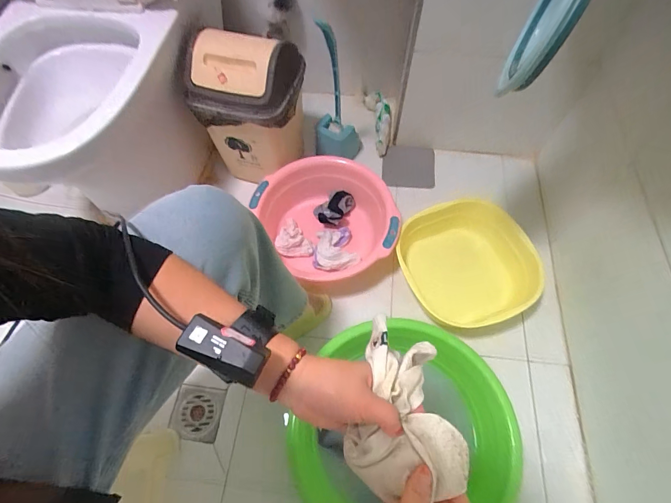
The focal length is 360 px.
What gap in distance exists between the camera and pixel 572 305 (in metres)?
0.833

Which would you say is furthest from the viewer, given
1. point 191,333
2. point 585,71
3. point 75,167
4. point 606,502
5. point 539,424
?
point 75,167

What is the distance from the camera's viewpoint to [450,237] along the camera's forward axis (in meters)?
0.886

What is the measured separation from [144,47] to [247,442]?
0.866 m

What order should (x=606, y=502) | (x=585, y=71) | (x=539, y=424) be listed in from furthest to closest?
(x=585, y=71) → (x=539, y=424) → (x=606, y=502)

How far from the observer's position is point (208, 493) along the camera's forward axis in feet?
2.097

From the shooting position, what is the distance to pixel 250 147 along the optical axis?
874 mm

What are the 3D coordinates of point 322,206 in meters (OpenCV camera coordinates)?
(-0.034, -0.120, 0.945)

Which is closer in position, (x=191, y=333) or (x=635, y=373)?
(x=191, y=333)

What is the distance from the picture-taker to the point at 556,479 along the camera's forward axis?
2.279ft

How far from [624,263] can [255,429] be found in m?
0.849

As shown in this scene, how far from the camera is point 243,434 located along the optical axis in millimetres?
720

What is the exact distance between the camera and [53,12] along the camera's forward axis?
0.754m

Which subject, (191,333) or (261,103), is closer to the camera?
(191,333)

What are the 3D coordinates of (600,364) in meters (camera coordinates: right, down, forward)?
(0.552, 0.234, 0.743)

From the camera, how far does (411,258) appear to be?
88.2 cm

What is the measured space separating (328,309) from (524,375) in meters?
0.453

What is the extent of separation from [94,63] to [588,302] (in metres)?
1.230

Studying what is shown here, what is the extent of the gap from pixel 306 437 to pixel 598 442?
0.566m

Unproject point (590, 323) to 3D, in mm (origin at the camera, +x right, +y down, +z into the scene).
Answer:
(561, 159, 783)

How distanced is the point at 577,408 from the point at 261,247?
0.731 m

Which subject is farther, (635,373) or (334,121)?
(334,121)

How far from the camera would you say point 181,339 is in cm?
27.9
